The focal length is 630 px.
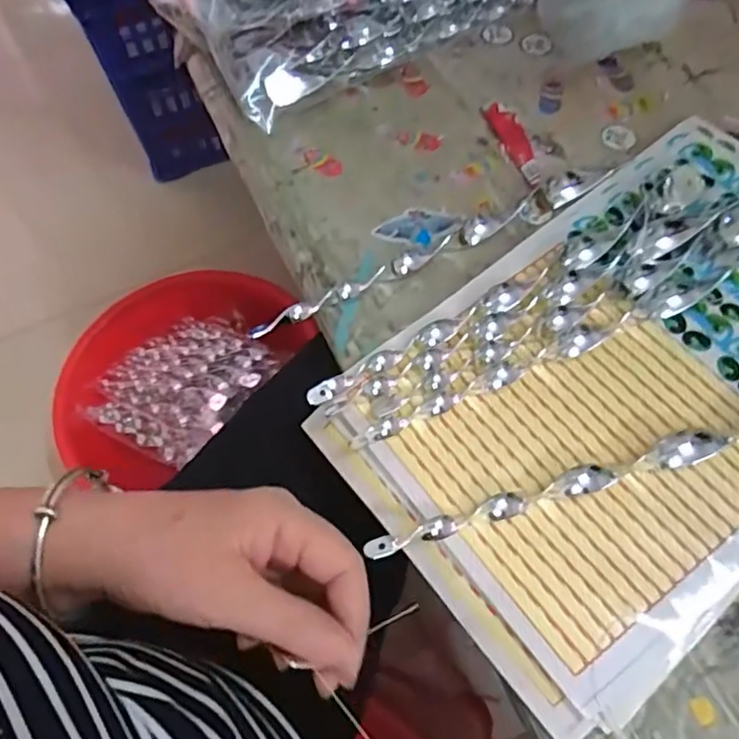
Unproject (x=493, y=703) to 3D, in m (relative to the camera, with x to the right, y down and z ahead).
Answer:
(0.175, 0.471, 0.889)

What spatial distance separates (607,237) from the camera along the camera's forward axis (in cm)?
41.1

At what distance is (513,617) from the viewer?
32.2 centimetres

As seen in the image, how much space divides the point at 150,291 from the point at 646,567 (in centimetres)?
92.8

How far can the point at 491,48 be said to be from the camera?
53.6 centimetres

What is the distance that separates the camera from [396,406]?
0.366 m

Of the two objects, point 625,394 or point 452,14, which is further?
point 452,14

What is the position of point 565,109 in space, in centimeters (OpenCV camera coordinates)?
(15.3, -20.3, 49.4)

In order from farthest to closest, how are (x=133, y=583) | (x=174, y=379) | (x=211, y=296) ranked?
1. (x=211, y=296)
2. (x=174, y=379)
3. (x=133, y=583)

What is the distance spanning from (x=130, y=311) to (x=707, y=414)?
3.080 feet

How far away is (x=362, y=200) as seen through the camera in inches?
17.96

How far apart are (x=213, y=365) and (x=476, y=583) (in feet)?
2.282

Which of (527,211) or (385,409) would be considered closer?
(385,409)

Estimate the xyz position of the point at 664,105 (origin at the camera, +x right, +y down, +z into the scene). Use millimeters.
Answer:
(228, -205, 489)

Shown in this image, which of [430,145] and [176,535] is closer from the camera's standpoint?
[176,535]

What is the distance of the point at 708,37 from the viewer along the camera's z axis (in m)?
0.516

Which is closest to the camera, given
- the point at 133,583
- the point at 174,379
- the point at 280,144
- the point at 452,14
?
the point at 133,583

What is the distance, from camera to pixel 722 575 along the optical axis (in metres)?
0.324

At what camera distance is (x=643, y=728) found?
30.2cm

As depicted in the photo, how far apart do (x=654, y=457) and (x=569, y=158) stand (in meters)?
0.245

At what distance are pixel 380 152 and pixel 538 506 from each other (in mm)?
291

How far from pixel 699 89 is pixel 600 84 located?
77mm

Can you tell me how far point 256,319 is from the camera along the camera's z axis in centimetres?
110.5
